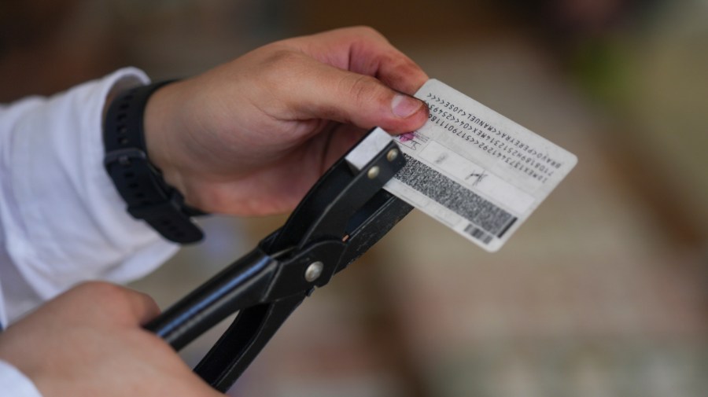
### How much distance separates the camera from the black wristwatch at pixel <142, 171>?
551 millimeters.

### Order the surface at <473, 181> and the surface at <344, 46> by distance to the camera: which is closest?
That would be the surface at <473, 181>.

### How far off is the surface at <91, 324> from whoever took this picture?
It's 398 millimeters away.

### Looking at this photo, what's the depth of the voter id card at pixel <476, 167>?
445 millimeters.

### What's the difference between how far the surface at <39, 192> is and how far the hole punch tool at pixel <289, 260> is from the camera?
Around 151 millimeters deeper.

### how far apart the black wristwatch at pixel <142, 171> and the hole punch tool at pixel <289, 260>
159 millimeters

### Measure the surface at <344, 46> to the voter id card at pixel <476, 167>, straight line.
The distance is about 113 millimeters.

### Kindly provide the distance between the surface at <39, 192> and the surface at <473, 181>.
It comes to 247 millimeters.

